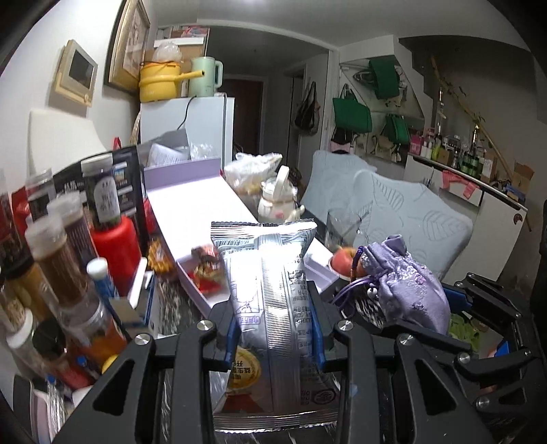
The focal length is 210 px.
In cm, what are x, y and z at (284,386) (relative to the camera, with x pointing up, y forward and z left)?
(-6.8, 7.3, -0.6)

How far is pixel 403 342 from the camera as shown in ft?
0.202

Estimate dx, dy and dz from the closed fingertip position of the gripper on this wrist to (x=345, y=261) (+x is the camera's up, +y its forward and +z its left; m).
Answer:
(-0.023, 0.253, -0.141)

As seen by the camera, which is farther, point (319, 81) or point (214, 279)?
point (319, 81)

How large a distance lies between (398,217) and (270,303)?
0.623m

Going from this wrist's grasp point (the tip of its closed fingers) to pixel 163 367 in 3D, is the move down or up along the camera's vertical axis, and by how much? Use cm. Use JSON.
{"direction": "down", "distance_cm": 2.0}

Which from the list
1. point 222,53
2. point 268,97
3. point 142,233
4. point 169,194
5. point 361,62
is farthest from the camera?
point 268,97

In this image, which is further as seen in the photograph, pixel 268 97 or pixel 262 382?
pixel 268 97

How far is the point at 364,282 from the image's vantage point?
11.0 centimetres

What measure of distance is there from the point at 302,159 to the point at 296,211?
2258 mm

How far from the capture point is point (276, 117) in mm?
3269

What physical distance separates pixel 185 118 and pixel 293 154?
2.338 m

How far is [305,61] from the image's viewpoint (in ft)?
6.640

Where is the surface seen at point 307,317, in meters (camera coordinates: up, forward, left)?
(-0.038, 0.086, -0.015)

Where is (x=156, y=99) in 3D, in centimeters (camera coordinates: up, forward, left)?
(66.1, 78.5, 58.3)

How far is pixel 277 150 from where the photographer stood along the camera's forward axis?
3.449 m

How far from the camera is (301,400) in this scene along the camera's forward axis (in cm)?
7.5

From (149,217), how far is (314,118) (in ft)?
7.147

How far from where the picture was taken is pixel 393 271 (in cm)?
9.8

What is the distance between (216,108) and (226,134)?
0.156 metres

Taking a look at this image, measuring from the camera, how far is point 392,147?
2.169 m

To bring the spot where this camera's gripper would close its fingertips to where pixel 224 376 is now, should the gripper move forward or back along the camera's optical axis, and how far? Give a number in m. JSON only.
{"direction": "forward", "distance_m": 0.110}

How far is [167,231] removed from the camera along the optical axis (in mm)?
405

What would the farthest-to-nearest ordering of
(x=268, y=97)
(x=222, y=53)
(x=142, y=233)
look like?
(x=268, y=97) > (x=222, y=53) > (x=142, y=233)

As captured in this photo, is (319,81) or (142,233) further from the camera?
(319,81)

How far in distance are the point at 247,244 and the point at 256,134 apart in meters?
4.100

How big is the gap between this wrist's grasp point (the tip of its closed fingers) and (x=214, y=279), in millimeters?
261
